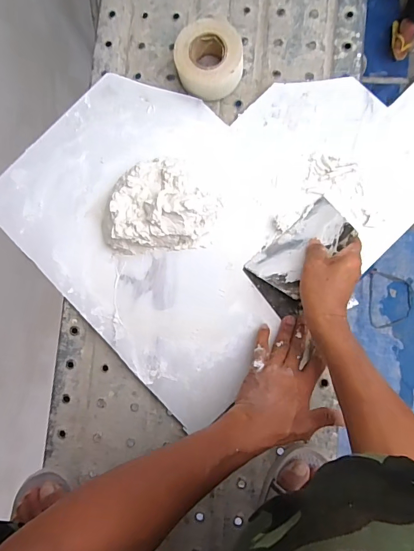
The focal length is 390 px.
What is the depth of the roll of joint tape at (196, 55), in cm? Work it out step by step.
Endpoints: (208, 17), (208, 101)
Real size ≈ 12.8 cm
Size in pixels = 101 − 17 = 84 px
Distance from the camera = focal length × real size / size in pixels = 390 × 12.8 / 84 = 59.4 cm
